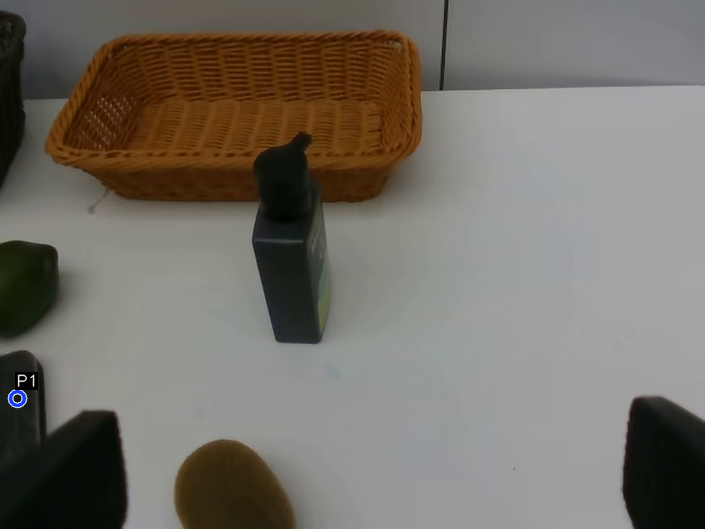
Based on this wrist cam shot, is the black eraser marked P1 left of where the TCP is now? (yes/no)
Yes.

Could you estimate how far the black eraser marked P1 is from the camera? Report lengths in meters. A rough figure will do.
Somewhere near 0.42 metres.

